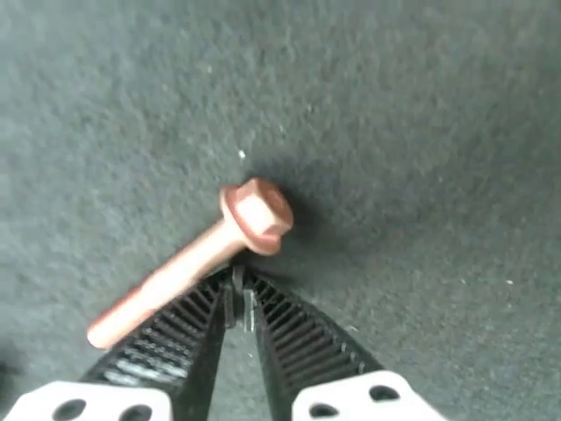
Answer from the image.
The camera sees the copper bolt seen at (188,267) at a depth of 0.127 meters.
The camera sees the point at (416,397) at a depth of 0.075 meters.
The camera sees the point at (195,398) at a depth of 0.089 meters.
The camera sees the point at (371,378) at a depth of 0.078 meters.
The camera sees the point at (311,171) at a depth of 0.117 meters.
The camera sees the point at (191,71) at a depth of 0.105 meters.
